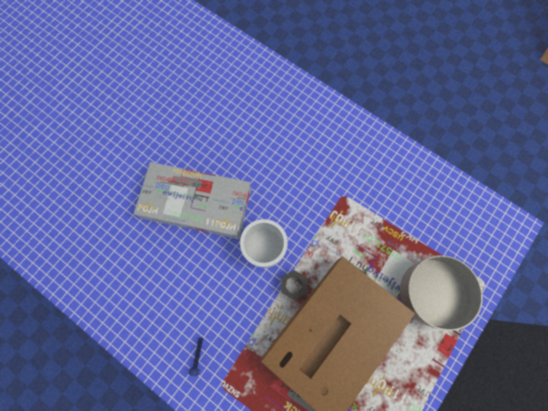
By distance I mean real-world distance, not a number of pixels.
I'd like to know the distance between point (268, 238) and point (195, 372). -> 21.9 centimeters
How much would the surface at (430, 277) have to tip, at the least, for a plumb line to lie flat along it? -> 90 deg
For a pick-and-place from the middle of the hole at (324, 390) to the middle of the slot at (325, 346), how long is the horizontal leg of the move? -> 5.5 centimeters
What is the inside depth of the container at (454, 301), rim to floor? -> 3.7 centimeters
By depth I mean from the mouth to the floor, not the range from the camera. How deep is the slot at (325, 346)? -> 1.7 centimeters
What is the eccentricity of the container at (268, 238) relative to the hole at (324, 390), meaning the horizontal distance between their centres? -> 21.0 centimeters
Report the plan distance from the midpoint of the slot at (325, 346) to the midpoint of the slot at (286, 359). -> 5.6 centimeters
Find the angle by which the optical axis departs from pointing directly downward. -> 14 deg
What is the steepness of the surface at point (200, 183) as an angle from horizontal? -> 0 deg
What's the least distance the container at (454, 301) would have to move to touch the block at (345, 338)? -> 0.6 centimeters
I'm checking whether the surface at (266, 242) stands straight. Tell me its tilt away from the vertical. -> 90 deg
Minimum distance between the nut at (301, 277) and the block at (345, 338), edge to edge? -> 0.6 centimeters
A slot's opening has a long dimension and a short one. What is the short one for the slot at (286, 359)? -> 0.8 centimeters
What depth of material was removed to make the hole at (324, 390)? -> 0.4 centimeters
